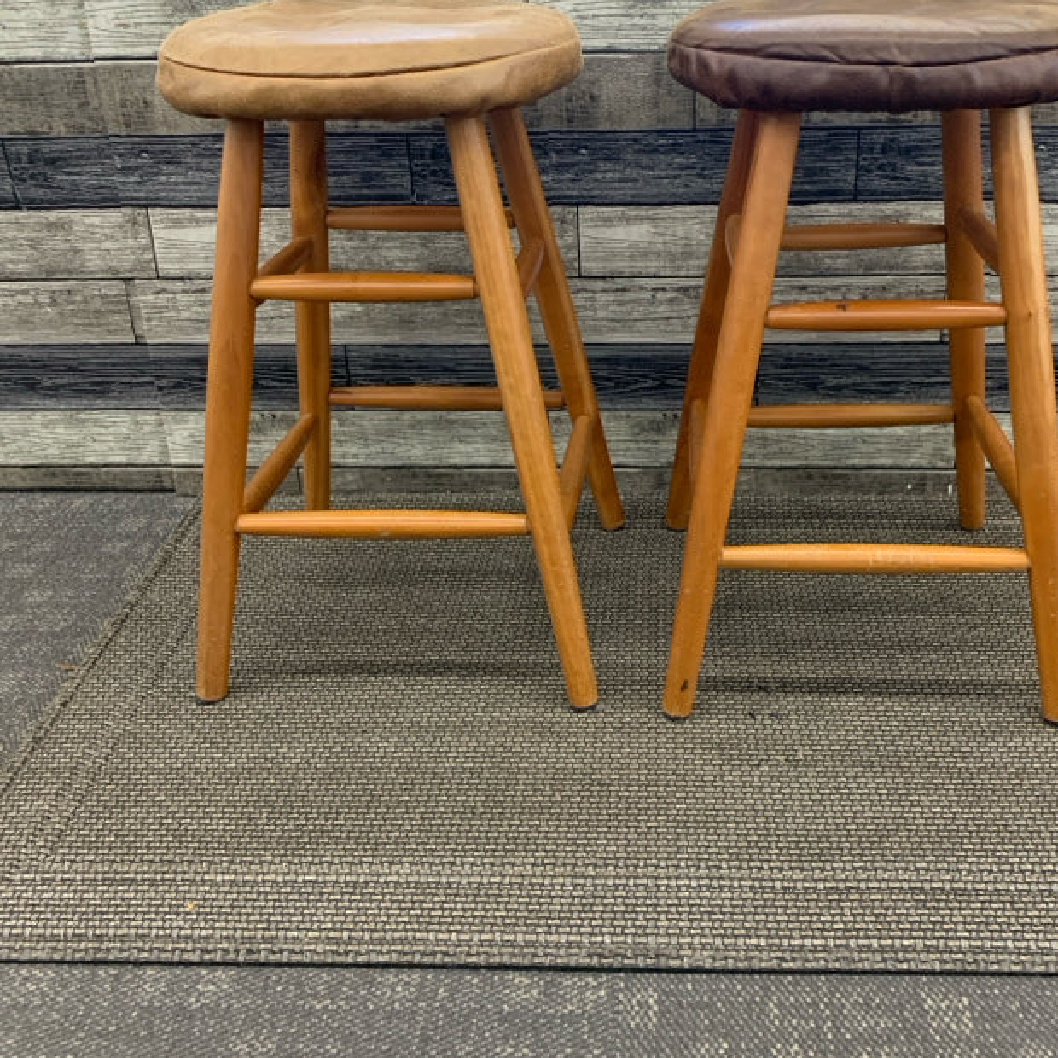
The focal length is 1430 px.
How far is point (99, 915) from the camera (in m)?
1.163
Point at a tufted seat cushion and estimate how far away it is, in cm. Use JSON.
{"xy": [888, 50], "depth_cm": 112.7}
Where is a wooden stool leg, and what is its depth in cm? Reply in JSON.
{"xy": [732, 400], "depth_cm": 126.1}
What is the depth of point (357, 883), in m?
1.185
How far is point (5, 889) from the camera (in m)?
1.185
